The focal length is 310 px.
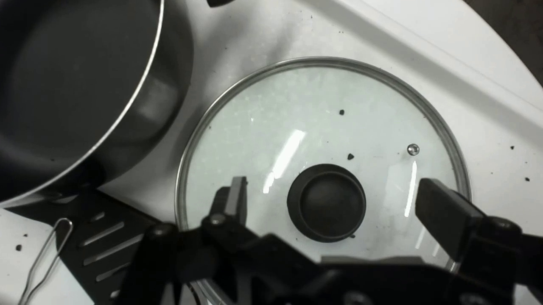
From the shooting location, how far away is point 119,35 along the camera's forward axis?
29.2 cm

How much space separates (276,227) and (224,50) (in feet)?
0.550

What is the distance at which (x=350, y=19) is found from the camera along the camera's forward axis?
271 millimetres

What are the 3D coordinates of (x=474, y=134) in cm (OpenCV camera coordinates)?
(17.7, -1.7, 27.3)

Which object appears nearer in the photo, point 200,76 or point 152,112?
point 152,112

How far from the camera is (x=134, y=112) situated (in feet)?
0.599

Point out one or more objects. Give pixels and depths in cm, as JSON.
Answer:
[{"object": "white tray", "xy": [500, 169], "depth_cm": 27.0}]

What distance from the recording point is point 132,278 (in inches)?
3.41

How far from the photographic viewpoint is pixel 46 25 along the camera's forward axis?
0.296m

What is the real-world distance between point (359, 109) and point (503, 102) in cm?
11.2

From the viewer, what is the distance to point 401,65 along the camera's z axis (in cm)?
27.6

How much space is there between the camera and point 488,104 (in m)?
0.260

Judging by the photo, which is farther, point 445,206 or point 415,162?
point 415,162

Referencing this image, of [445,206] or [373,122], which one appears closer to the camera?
[445,206]

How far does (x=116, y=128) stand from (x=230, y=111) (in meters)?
0.118

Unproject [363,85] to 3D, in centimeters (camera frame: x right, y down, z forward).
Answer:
(8.2, -6.1, 27.9)

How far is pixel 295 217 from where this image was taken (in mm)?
229

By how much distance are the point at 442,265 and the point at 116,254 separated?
0.884 ft
